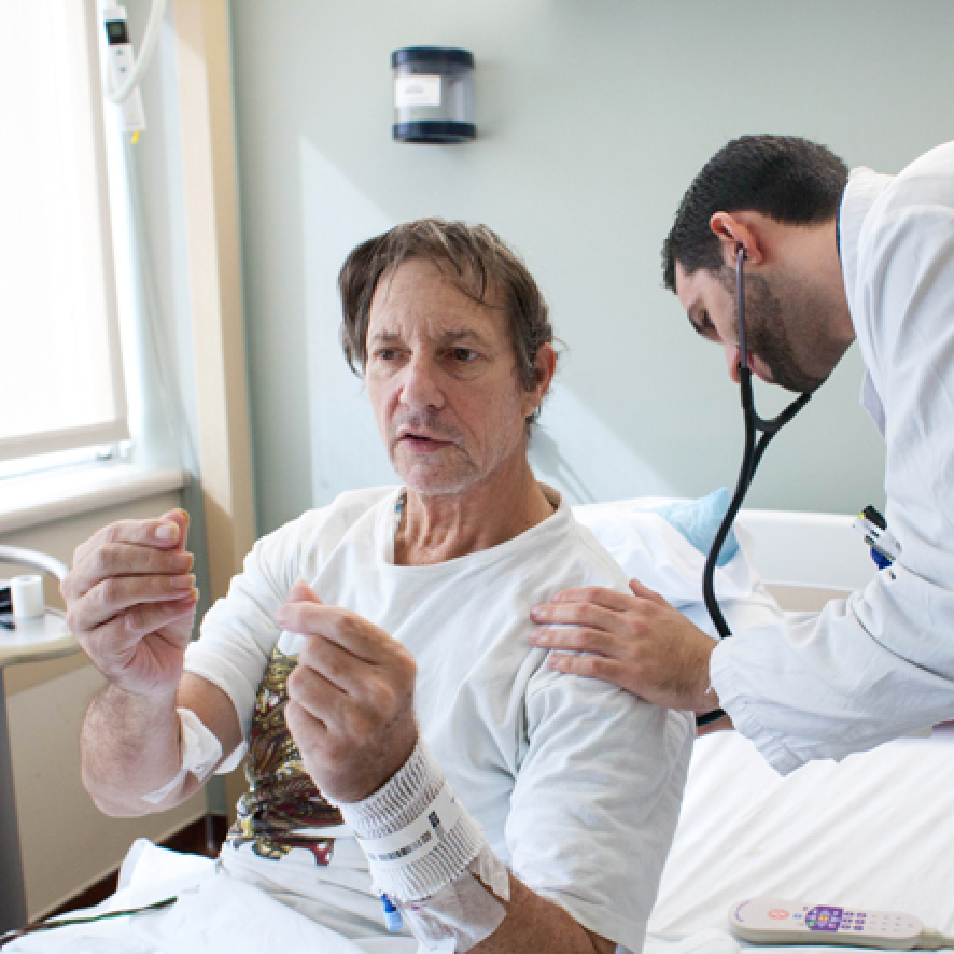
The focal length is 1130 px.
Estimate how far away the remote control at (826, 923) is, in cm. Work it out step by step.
Opposite edges: (728, 920), (923, 927)
Real size across the view ≈ 25.1 cm
Size in the image = sqrt((923 - 728)^2 + (927 - 920)^2) = 195 px
Distance from the camera = focal length * real size / size in the image = 1130 * 25.1 / 195 = 145.5 cm
